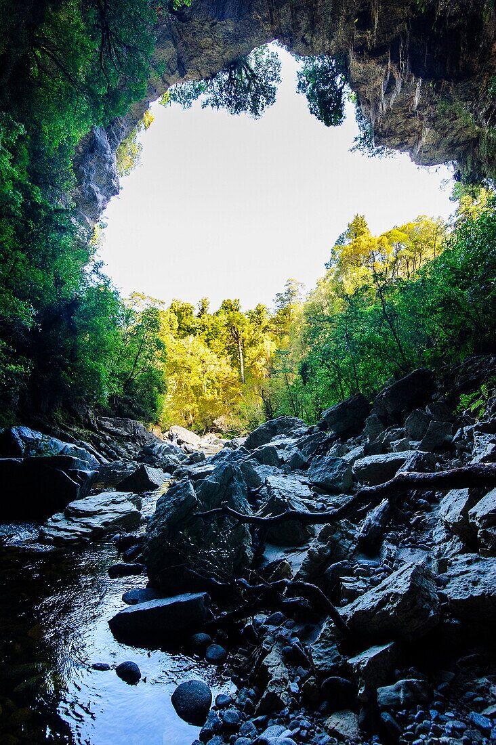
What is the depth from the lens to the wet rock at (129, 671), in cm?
235.0
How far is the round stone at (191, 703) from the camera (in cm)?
204.5
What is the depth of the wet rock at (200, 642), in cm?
261.1
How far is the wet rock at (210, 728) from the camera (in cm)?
181.8
